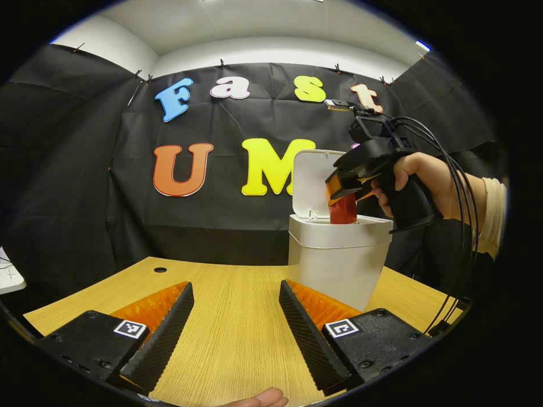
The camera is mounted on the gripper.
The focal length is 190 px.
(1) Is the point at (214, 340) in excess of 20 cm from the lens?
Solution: yes
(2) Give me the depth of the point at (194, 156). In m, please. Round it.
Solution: 0.74 m
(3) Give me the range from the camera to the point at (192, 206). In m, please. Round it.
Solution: 0.72 m
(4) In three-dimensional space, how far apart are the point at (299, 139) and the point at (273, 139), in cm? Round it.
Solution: 13 cm
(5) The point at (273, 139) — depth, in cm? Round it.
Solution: 80 cm
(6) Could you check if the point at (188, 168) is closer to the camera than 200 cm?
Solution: yes
